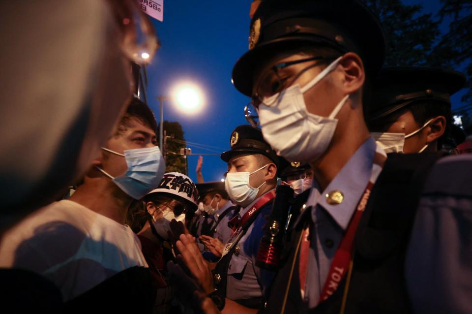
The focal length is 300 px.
Question: please estimate depth for the gold cap badge at (254, 33)
Answer: 50.9 cm

Question: What's the distance from my viewpoint to the black cap at (411, 88)?
Answer: 70.3 cm

Question: Next, the distance between the white face mask at (298, 123) and point (69, 29).
Answer: 31.7 cm

Question: please estimate depth for point (69, 29)
Answer: 22.2 cm

Question: What's the range from the camera to the blue face mask at (139, 171)?
Answer: 67.5 cm

Question: From where this photo was taken, how far away is the white face mask at (298, 123)?
Answer: 45.1 cm

Question: the depth at the eyeglasses at (280, 81)?
Answer: 46.5 cm

